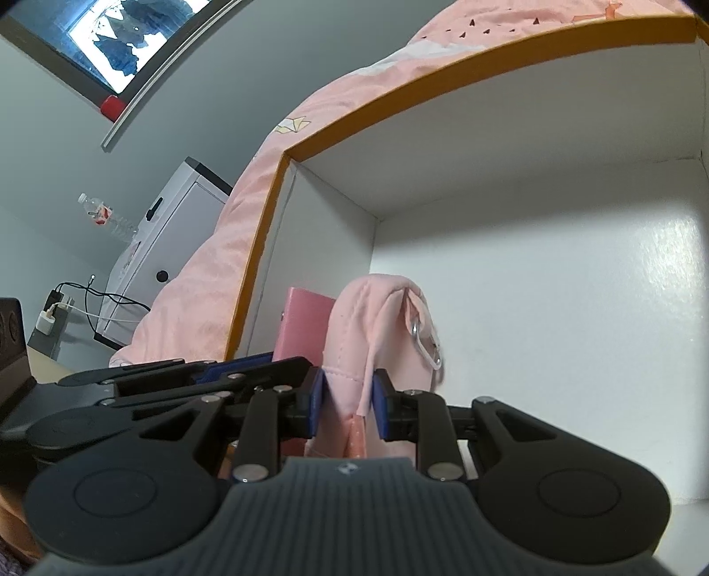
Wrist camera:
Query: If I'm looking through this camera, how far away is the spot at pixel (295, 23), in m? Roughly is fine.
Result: 0.95 m
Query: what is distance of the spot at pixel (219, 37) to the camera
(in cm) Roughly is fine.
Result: 87 cm
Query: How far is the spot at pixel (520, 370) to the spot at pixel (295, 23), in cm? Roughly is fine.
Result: 140 cm
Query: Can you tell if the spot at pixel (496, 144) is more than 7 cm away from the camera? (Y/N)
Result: Y
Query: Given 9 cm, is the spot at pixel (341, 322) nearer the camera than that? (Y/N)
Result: N
